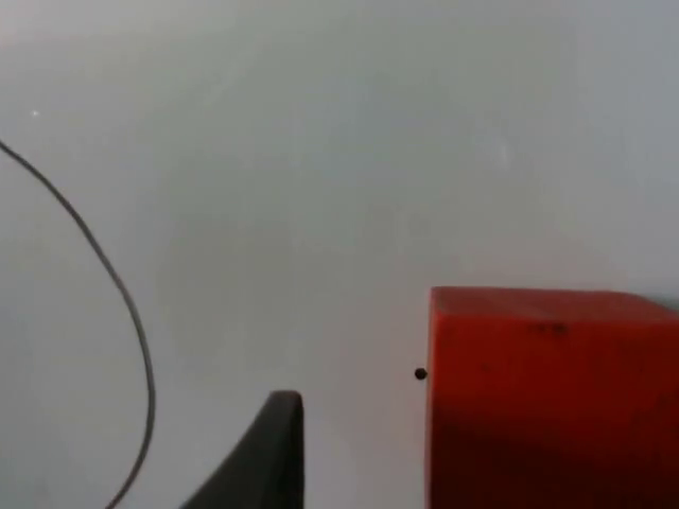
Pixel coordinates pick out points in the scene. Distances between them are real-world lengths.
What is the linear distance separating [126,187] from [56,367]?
57 millimetres

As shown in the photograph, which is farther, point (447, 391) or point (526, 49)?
point (526, 49)

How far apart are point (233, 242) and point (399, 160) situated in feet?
0.169

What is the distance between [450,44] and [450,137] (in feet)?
0.080

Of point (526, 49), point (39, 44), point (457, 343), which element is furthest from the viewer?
point (39, 44)

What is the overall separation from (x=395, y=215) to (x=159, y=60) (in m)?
0.080

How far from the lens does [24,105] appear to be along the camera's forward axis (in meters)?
0.192

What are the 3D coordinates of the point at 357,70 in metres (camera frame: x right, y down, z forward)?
(0.005, -0.055, 0.176)

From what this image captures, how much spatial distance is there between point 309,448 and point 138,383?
53 millimetres

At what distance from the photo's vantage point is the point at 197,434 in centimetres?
18.6

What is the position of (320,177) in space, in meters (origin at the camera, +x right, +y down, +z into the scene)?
(-0.005, -0.026, 0.178)

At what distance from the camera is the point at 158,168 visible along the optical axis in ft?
0.609

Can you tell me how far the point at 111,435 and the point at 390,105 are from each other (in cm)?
12.3

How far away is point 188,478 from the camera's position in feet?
0.612

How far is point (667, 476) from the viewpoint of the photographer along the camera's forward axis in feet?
0.381

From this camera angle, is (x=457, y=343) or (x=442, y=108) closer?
(x=457, y=343)

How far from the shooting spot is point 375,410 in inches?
6.99

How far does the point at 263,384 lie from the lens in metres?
0.182

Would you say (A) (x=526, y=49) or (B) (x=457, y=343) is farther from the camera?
(A) (x=526, y=49)

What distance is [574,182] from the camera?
0.168 m

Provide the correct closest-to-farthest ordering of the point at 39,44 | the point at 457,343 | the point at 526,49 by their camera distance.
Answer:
the point at 457,343
the point at 526,49
the point at 39,44

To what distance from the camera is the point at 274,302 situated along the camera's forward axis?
0.595ft

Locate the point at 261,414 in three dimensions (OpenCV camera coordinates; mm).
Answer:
(-13, 23, 107)
